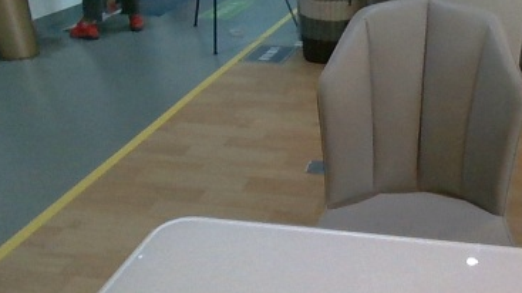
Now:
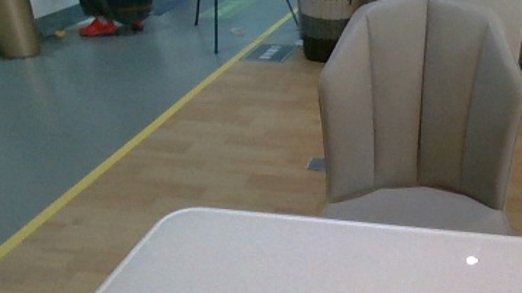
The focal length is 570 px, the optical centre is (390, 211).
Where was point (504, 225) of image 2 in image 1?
[505, 232]
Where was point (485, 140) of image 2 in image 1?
[486, 145]
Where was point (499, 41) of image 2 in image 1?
[500, 45]
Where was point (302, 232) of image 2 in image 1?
[299, 243]
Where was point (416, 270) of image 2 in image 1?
[415, 283]
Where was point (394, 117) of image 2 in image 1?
[394, 121]
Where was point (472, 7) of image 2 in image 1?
[473, 10]
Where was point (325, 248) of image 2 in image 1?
[322, 259]
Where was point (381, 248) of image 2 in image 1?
[380, 259]
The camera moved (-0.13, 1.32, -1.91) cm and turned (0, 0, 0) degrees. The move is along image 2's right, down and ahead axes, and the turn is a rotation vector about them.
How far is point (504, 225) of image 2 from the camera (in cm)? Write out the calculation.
Match in image 1: (505, 232)
Lens distortion: small
With the camera's turn undone = (505, 232) rotated by (0, 0, 0) degrees = (505, 232)
Shift in y = 232 - 225 = 7 px, too small to triangulate
Depth by eye: about 135.0 cm
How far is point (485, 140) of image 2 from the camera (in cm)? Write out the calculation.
Match in image 1: (486, 145)
Lens distortion: small
With the camera's turn undone = (486, 145) rotated by (0, 0, 0) degrees = (486, 145)
Shift in y = 145 - 140 = 5 px, too small to triangulate
Depth by eye: about 136.0 cm
